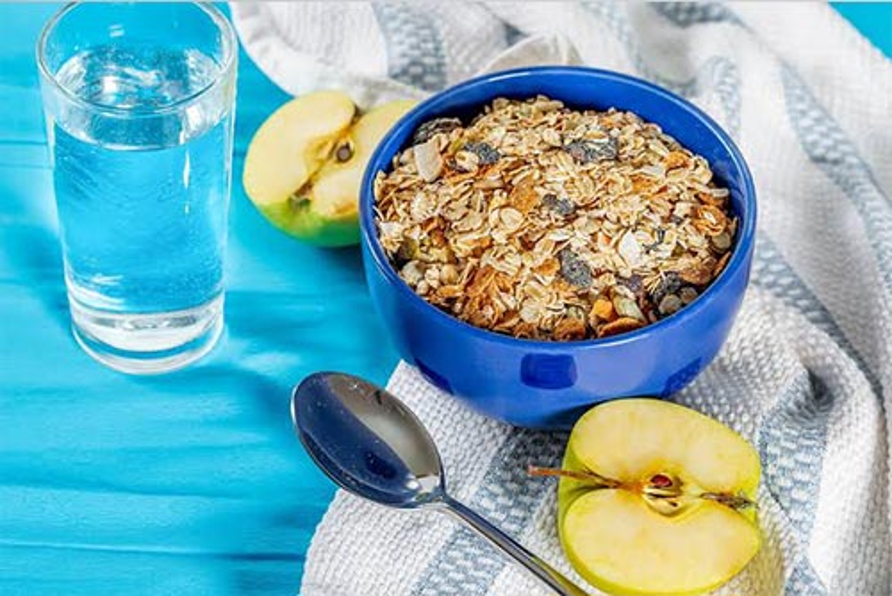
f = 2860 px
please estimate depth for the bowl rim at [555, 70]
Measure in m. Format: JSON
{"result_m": 1.034}
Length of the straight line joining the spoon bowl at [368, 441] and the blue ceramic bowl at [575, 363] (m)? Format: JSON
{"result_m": 0.081}
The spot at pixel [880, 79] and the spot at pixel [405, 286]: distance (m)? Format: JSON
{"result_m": 0.258}
